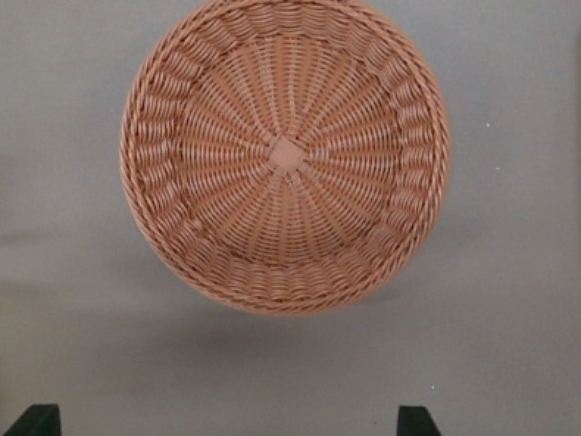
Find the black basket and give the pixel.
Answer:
I can't spot any black basket.
